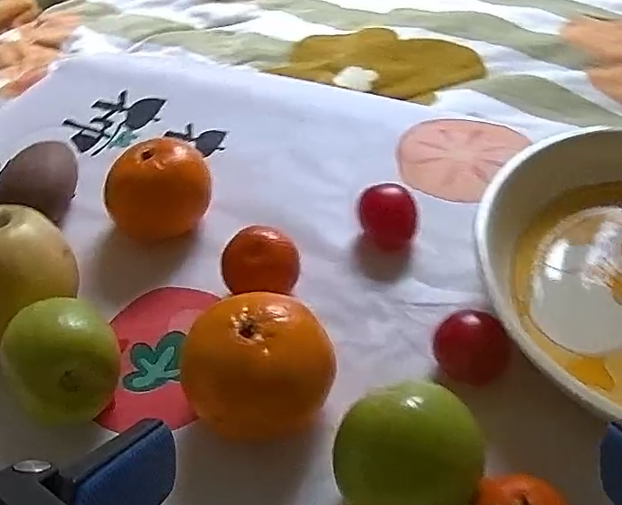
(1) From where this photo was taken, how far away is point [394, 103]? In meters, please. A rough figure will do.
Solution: 0.43
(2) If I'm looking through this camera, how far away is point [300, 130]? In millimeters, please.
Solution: 420
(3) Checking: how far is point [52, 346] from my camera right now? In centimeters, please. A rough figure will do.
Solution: 26
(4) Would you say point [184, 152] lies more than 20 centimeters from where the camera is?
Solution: Yes
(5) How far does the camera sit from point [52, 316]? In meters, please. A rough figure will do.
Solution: 0.26
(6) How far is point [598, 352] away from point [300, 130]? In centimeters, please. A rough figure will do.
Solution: 23
